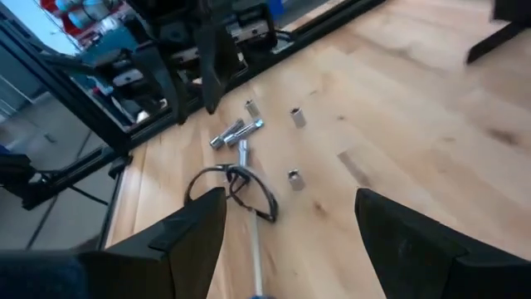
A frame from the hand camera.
Relative to the hand, does the silver shaft at pixel (255, 241) fall on the left or right? left
Along the approach direction, how far is the silver shaft at pixel (255, 241) past the fingertips? (in mm) about 146 mm
How far is the silver shaft at pixel (255, 241) from the tool's pointing line, up or down, in the wrist camera image? (in mm) 142 mm down
